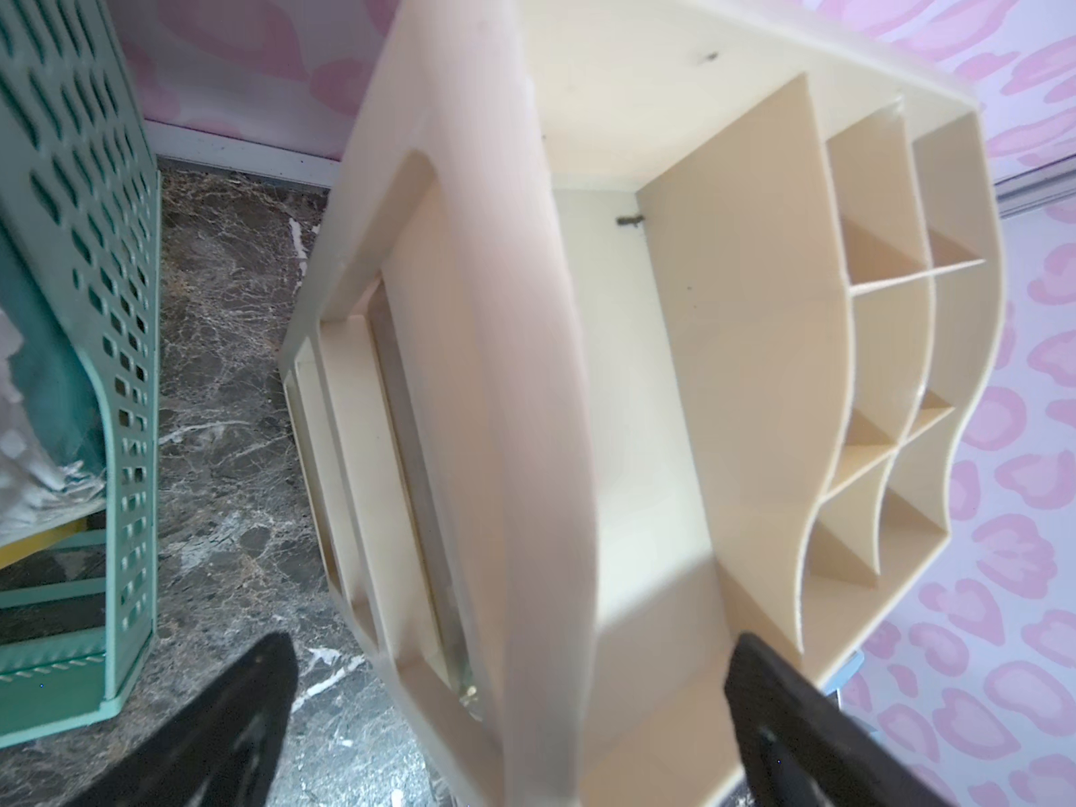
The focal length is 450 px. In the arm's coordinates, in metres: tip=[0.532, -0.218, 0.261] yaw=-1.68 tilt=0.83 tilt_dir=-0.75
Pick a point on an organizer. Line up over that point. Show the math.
Organizer: at (754, 313)
Going straight down, the gripper lands at: (399, 593)
Error right in the picture ≈ 0.057 m
Error up in the picture ≈ 0.074 m
Picture right, in the arm's axes = (cos(yaw), sin(yaw)) = (cos(-1.68), sin(-1.68)) = (-0.109, -0.994)
Picture up, in the arm's axes = (-sin(yaw), cos(yaw)) = (0.994, -0.109)
Move = error right * picture right + error up * picture up = 0.057 * (-0.109, -0.994) + 0.074 * (0.994, -0.109) = (0.067, -0.065) m
New position = tip + move = (0.532, -0.218) + (0.067, -0.065) = (0.599, -0.283) m
Length of the move = sqrt(0.067^2 + (-0.065)^2) = 0.093 m
Lined up before moving (within 0.02 m)? 0.093 >= 0.02, so no
